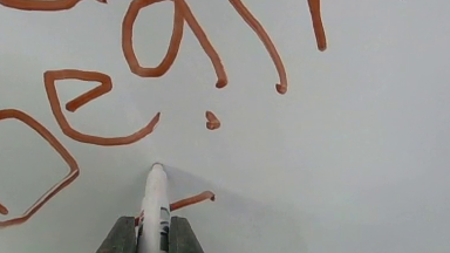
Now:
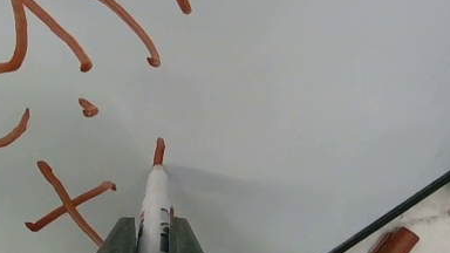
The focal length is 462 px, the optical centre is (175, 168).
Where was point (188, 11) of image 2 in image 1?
[323, 48]
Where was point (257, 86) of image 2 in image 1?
[361, 125]
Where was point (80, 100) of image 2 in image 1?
[207, 112]
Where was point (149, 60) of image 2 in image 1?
[277, 86]
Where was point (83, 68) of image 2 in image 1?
[219, 84]
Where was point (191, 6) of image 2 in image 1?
[327, 44]
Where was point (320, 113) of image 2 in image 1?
[408, 158]
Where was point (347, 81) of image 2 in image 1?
[438, 133]
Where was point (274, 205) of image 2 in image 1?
[346, 236]
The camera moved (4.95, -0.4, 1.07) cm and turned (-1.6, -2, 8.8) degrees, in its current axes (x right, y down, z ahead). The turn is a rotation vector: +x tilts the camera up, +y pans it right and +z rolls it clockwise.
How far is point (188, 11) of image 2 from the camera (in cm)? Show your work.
Match in image 1: (323, 48)
Lens distortion: small
Without the rotation = (323, 48) rotated by (1.6, 2, -8.8) degrees = (321, 10)
Shift in x = 321 − 188 = 133 px
Pixels from centre = 321 − 175 = 146 px
Depth = (focal length × move right − pixels from centre × move ahead) ÷ shift = (462 × 4.95 − 146 × 1.07) ÷ 133 = (2286.9 − 156.22) ÷ 133 = 2130.68 ÷ 133 = 16.0 cm
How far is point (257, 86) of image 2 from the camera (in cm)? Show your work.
Match in image 1: (361, 125)
Lens distortion: small
Without the rotation = (361, 125) rotated by (1.6, 2, -8.8) degrees = (371, 82)
Shift in x = 371 − 257 = 114 px
Pixels from centre = 371 − 175 = 196 px
Depth = (focal length × move right − pixels from centre × move ahead) ÷ shift = (462 × 4.95 − 196 × 1.07) ÷ 114 = (2286.9 − 209.72) ÷ 114 = 2077.18 ÷ 114 = 18.2 cm
